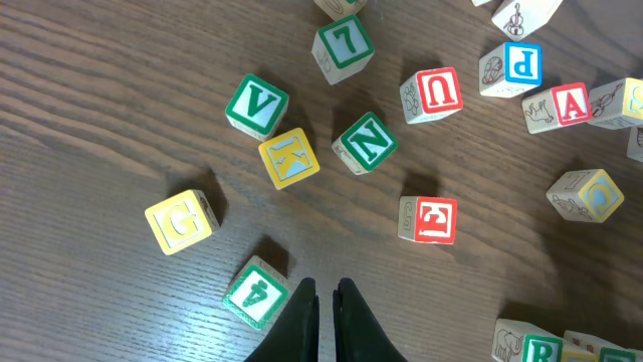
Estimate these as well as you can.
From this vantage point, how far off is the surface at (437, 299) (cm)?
24.5 cm

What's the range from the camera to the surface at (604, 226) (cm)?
27.0 cm

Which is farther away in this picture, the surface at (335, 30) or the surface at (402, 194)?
The surface at (402, 194)

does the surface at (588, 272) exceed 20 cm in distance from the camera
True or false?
True

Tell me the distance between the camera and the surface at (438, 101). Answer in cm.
22.1 cm

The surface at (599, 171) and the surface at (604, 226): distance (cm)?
6.5 cm

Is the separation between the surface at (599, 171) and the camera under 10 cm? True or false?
False

